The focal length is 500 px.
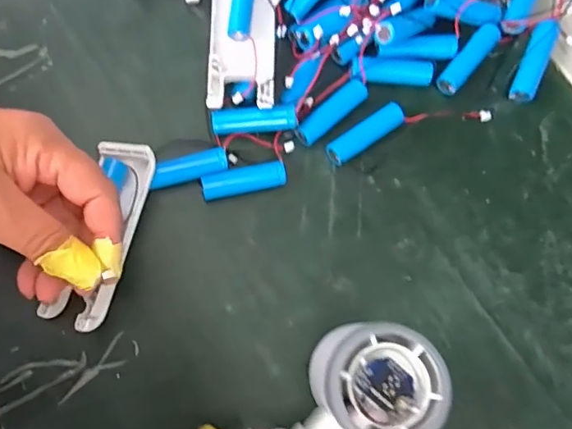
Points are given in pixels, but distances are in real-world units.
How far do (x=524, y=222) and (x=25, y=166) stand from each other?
287 millimetres

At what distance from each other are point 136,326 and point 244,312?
6.3cm

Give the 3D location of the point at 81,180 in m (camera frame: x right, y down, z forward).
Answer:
(-0.097, -0.016, 0.225)

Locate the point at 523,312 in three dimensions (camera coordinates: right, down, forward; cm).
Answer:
(13.9, 5.9, 31.8)

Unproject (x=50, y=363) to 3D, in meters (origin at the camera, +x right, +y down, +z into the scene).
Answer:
(-0.135, 0.085, 0.268)

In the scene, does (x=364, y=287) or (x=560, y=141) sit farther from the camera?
(x=560, y=141)

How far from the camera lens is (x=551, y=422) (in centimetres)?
30.5

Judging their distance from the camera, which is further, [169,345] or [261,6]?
[261,6]

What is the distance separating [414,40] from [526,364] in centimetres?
20.6

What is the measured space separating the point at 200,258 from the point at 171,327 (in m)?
0.043

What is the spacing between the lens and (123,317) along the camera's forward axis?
0.914ft

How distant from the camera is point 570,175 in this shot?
0.341m

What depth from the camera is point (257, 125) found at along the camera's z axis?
303 millimetres

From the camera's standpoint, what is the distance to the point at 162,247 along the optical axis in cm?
28.8

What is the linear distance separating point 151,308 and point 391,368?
0.135 meters

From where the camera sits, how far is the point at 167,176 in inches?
11.51

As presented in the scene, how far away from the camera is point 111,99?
0.305 m

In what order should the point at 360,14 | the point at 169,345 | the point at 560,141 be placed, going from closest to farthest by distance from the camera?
1. the point at 169,345
2. the point at 360,14
3. the point at 560,141

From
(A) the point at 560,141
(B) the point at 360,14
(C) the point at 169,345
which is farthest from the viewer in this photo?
(A) the point at 560,141

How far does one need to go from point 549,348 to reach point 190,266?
0.710 feet

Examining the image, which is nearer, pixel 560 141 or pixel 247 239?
pixel 247 239

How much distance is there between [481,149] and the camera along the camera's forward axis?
1.107 ft

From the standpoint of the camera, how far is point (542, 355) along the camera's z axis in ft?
1.026
